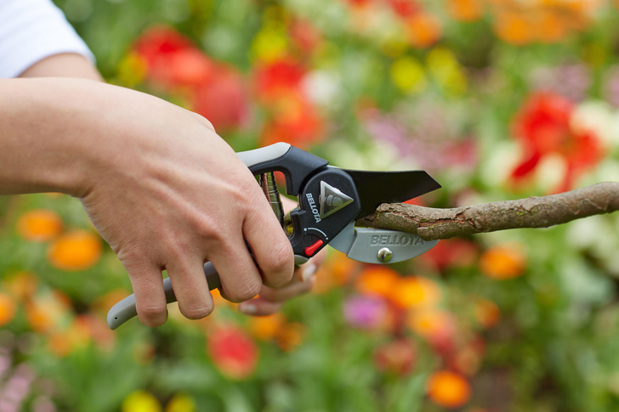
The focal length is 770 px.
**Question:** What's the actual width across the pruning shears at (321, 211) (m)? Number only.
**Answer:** 0.068

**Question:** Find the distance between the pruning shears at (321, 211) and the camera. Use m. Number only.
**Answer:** 0.443

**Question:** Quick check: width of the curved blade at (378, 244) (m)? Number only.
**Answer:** 0.021

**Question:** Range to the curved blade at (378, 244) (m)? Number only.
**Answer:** 0.460

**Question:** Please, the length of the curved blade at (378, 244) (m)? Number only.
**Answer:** 0.063

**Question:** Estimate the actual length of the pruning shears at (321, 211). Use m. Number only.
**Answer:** 0.205

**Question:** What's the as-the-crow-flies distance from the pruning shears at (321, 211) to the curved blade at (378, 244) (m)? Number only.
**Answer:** 0.043

